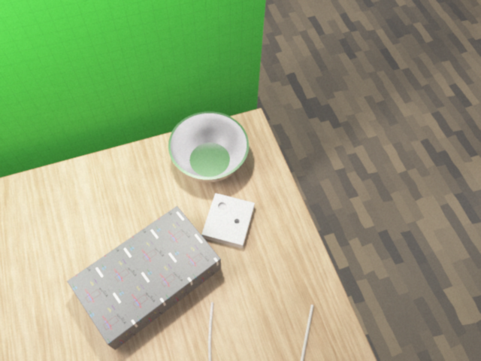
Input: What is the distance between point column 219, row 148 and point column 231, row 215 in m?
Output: about 0.15 m
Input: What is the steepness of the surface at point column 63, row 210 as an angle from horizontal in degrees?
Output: about 0°
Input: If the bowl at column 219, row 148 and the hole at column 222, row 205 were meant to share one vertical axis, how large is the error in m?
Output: about 0.11 m
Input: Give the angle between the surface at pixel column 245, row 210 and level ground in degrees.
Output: about 0°
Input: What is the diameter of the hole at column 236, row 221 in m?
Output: about 0.01 m
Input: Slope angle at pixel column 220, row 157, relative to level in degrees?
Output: about 0°
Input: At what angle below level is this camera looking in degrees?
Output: about 61°
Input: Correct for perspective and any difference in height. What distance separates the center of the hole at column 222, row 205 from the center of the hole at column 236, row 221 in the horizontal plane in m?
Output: about 0.04 m
